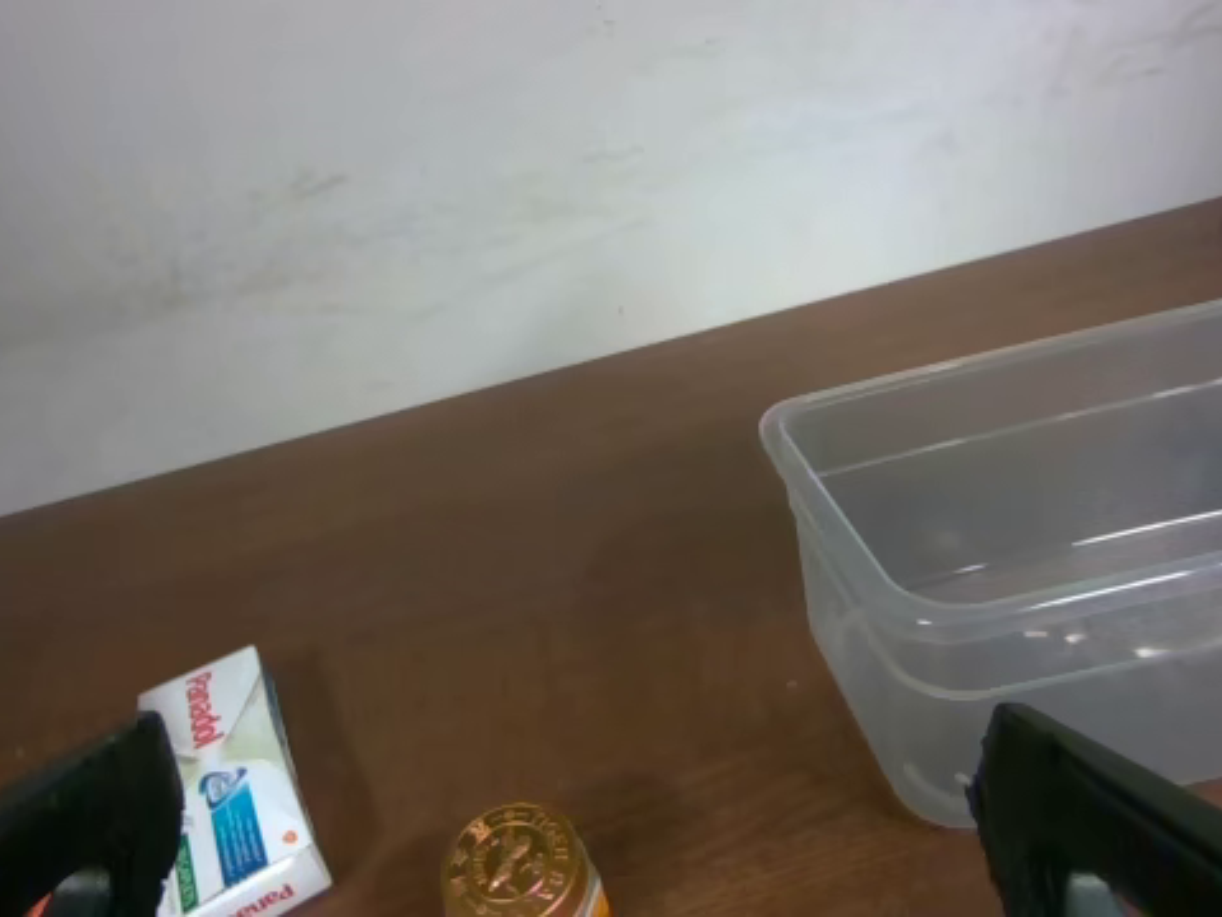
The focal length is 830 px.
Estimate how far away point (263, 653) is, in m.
0.404
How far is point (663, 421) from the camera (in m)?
0.530
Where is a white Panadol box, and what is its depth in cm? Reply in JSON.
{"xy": [253, 869], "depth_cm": 26.5}
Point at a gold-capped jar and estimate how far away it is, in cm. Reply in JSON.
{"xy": [518, 869], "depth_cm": 21.9}
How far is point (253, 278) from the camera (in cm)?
56.9
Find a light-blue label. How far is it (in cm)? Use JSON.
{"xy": [222, 788], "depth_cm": 29.2}
